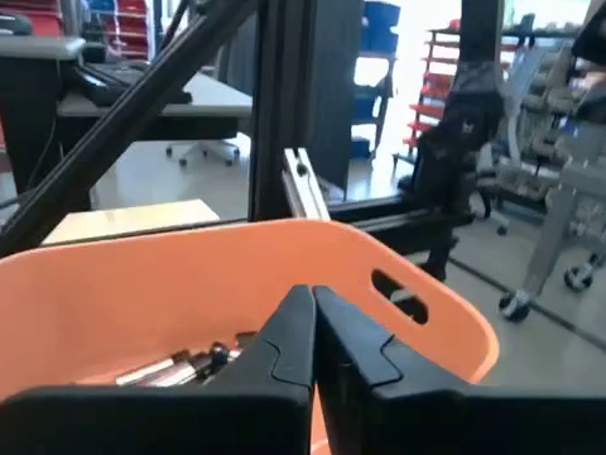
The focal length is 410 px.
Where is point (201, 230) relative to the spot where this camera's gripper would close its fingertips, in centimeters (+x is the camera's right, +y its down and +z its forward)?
(-6.1, -1.8, 11.6)

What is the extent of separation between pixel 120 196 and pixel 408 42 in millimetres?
2591

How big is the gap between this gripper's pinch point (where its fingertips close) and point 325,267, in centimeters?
14.7

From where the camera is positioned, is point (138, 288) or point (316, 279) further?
point (316, 279)

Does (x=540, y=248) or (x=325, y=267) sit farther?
(x=540, y=248)

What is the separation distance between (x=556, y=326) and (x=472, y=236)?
2.891 feet

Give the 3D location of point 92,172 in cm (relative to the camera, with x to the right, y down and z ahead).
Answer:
(-13.1, -3.4, 24.8)

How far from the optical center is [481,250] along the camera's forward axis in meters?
2.42

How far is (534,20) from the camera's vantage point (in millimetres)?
2877

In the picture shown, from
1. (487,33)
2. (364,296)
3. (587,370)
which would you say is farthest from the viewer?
(587,370)

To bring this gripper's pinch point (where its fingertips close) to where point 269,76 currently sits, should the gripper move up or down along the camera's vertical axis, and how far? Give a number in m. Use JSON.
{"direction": "up", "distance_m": 0.131}

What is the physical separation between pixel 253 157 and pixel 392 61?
3.44m

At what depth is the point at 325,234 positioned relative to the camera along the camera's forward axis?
254 millimetres

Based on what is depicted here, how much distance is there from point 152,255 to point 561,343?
1.90 metres

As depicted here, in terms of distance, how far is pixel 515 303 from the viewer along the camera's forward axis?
178.6 cm

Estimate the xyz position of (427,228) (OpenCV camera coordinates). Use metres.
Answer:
(0.136, 0.001, 0.457)

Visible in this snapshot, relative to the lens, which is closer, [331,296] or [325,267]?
[331,296]

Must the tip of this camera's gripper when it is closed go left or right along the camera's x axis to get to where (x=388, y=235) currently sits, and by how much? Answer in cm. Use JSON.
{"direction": "right", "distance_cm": 8.5}

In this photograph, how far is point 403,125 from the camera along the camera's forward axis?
3.66 m

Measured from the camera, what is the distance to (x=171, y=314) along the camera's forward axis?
23.0cm

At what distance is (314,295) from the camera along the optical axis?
0.315 ft

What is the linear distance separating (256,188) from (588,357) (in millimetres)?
1809

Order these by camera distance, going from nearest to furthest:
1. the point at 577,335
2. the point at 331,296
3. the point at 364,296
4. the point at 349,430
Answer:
the point at 349,430 → the point at 331,296 → the point at 364,296 → the point at 577,335

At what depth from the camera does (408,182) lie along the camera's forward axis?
51.6 centimetres

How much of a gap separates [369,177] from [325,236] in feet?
10.03

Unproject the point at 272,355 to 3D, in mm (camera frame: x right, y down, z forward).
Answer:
(-5, 21, 66)

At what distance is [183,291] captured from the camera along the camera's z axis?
0.756ft
